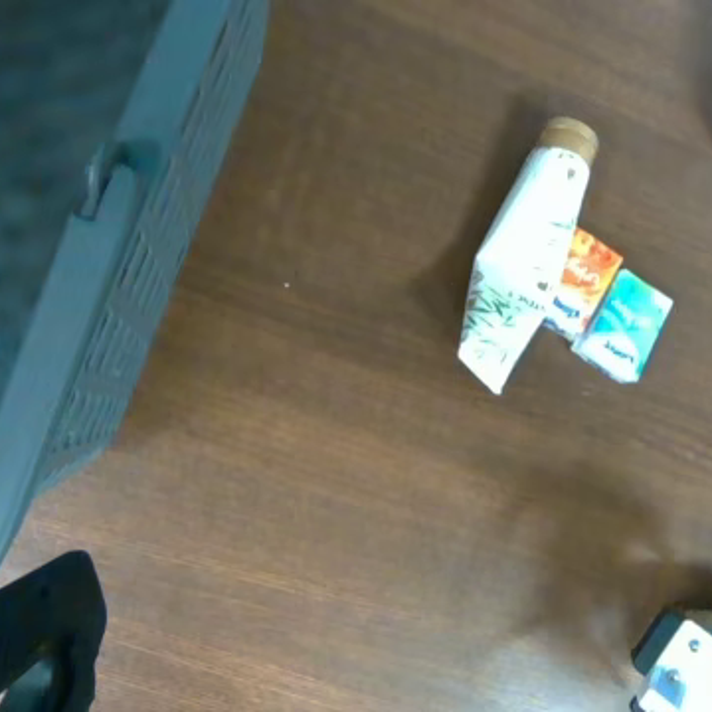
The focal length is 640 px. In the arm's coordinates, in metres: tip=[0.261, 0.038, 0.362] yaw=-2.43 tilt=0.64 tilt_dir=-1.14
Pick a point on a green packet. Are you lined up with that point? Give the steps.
Green packet: pixel (616, 343)
Where the gripper would land, going straight down: (312, 482)
Error right in the picture ≈ 0.222 m
Error up in the picture ≈ 0.106 m
Picture right, in the arm's axes = (cos(yaw), sin(yaw)) = (cos(-2.43), sin(-2.43)) = (-0.757, -0.653)
Picture up, in the arm's axes = (-sin(yaw), cos(yaw)) = (0.653, -0.757)
Move = error right × picture right + error up × picture up = 0.222 × (-0.757, -0.653) + 0.106 × (0.653, -0.757) = (-0.099, -0.225) m
Target = tip + move = (0.261, 0.038) + (-0.099, -0.225) = (0.162, -0.187) m
Distance to move = √((-0.099)² + (-0.225)²) = 0.246 m
Lined up (within 0.02 m)? 0.246 ≥ 0.02, so no
